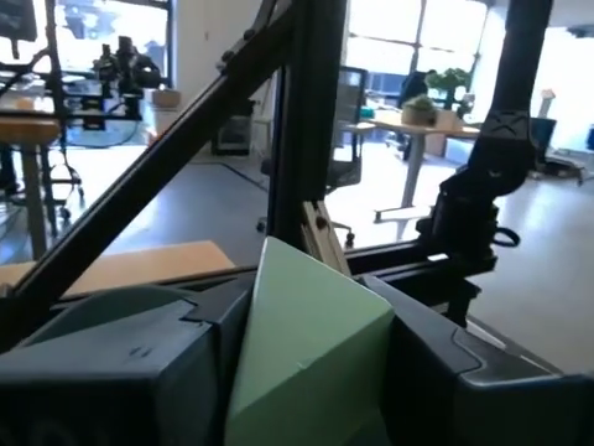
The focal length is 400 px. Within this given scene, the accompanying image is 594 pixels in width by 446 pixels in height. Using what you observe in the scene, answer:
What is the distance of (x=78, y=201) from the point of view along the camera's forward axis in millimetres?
2736

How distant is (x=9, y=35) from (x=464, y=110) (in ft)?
11.15

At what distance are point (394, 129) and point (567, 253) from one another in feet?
5.35

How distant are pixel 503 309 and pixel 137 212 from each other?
248.3cm

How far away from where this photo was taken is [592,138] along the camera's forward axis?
4969 millimetres

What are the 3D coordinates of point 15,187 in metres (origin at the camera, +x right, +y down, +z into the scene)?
(-1.657, -0.208, 2.239)

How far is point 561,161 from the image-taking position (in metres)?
5.25

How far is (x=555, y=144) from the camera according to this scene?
526.3 centimetres

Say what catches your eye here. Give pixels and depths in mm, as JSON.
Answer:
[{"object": "light teal cube", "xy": [307, 335], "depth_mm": 81}]

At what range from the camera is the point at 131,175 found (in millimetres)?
238

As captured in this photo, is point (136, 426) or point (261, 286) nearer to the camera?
point (136, 426)

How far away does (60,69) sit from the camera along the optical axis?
53.39 inches

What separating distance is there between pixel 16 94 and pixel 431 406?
1.80 meters

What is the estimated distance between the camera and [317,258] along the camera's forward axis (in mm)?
297

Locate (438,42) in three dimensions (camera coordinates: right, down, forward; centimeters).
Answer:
(157.4, -201.2, 458.5)

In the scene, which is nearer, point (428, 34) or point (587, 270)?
point (587, 270)

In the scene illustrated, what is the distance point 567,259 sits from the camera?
121.44 inches
